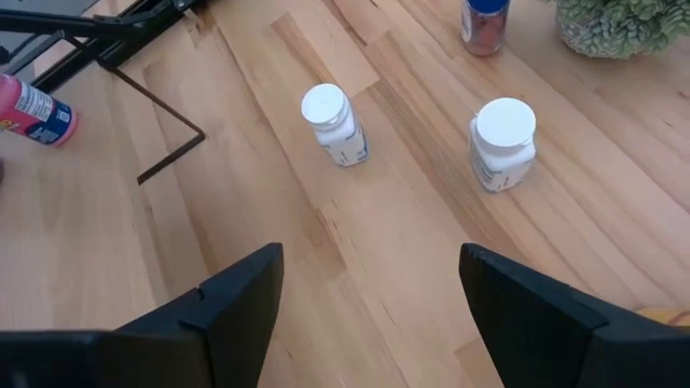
How big is the gap between the gripper tips and the pink bottle? Measure in cm.
Answer:
30.2
What is the current distance between the fingertips and the green spiky plant? Measure in cm.
Answer:
27.2
